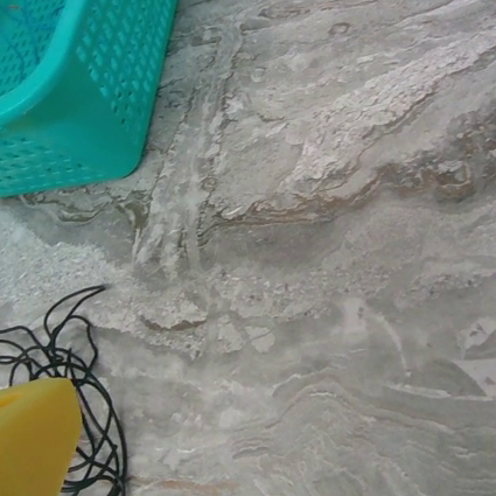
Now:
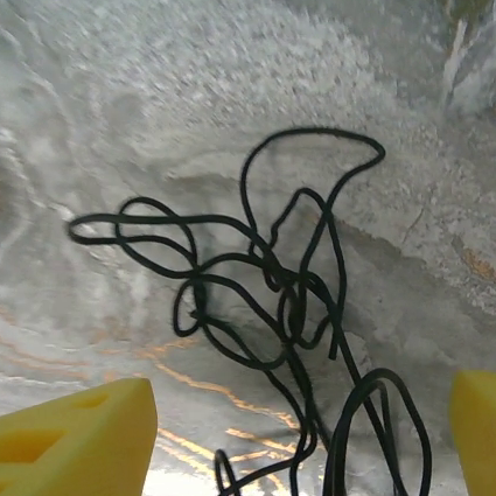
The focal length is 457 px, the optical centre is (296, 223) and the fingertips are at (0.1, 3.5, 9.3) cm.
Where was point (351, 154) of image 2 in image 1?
[94, 293]
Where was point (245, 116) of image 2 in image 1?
[56, 295]
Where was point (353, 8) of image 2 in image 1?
[97, 237]
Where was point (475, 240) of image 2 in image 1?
[149, 314]
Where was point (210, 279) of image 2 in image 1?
[24, 360]
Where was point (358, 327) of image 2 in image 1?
[104, 373]
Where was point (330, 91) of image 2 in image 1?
[90, 272]
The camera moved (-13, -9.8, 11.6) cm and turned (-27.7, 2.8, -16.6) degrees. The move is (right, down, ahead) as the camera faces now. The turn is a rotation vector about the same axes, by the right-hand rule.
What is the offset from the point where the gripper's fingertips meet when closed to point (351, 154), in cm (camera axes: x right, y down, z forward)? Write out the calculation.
Match in image 1: (94, 293)
Lens distortion: small
Without the rotation = (94, 293) rotated by (27.7, -2.8, 16.6) degrees = (71, -5)
Shift in x = 71 - 351 = -280 px
Pixels from centre = 71 - 296 = -225 px
Depth = (focal length * move right - pixels from centre * move ahead) / shift = (457 * (-13) - (-225) * 11.6) / (-280) = (-5941 - (-2610)) / (-280) = -3331 / (-280) = 11.9 cm
Right of the camera = (x - centre x) * depth / focal length = (351 - 296) * 11.9 / 457 = 1.4 cm
Down from the camera = (y - centre y) * depth / focal length = (154 - 223) * 11.9 / 457 = -1.8 cm
From the fingertips = (right, down, depth) - fingertips = (1.4, -1.8, 11.9) - (0.1, 3.5, 9.3) = (1.3, -5.3, 2.6) cm
Is that point where the fingertips would close? no
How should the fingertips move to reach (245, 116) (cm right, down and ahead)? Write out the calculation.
Match in image 1: (56, 295)
Lens distortion: small
Without the rotation = (56, 295) rotated by (27.7, -2.8, 16.6) degrees = (28, -17)
Shift in x = 28 - 245 = -217 px
Pixels from centre = 28 - 296 = -268 px
Depth = (focal length * move right - pixels from centre * move ahead) / shift = (457 * (-13) - (-268) * 11.6) / (-217) = (-5941 - (-3108.8)) / (-217) = -2832.2 / (-217) = 13.1 cm
Right of the camera = (x - centre x) * depth / focal length = (245 - 296) * 13.1 / 457 = -1.5 cm
Down from the camera = (y - centre y) * depth / focal length = (116 - 223) * 13.1 / 457 = -3.1 cm
From the fingertips = (right, down, depth) - fingertips = (-1.5, -3.1, 13.1) - (0.1, 3.5, 9.3) = (-1.6, -6.6, 3.8) cm
Is that point where the fingertips would close? no
